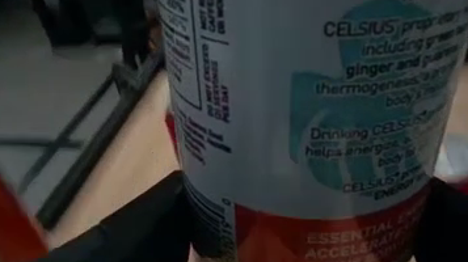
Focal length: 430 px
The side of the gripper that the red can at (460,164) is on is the right.
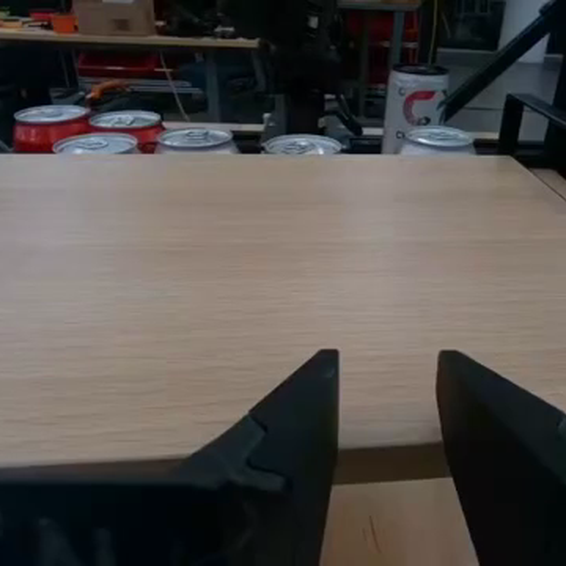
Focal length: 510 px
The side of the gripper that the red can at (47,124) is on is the left.
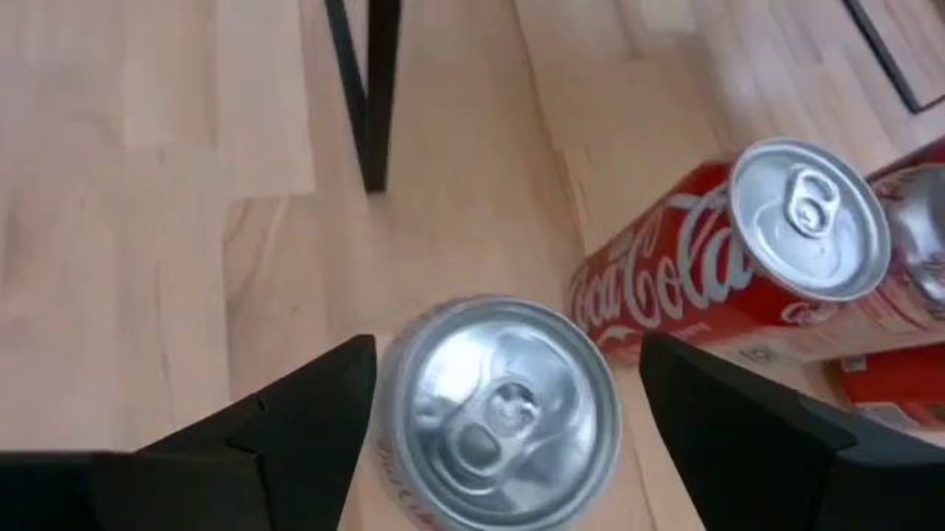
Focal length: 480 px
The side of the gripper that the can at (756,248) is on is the right.
